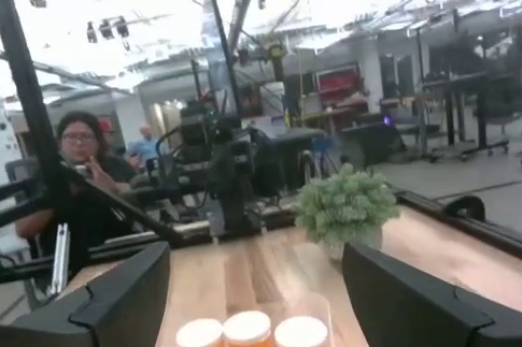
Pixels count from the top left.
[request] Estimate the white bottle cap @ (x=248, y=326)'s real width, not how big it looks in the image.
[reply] About 4.3 centimetres.
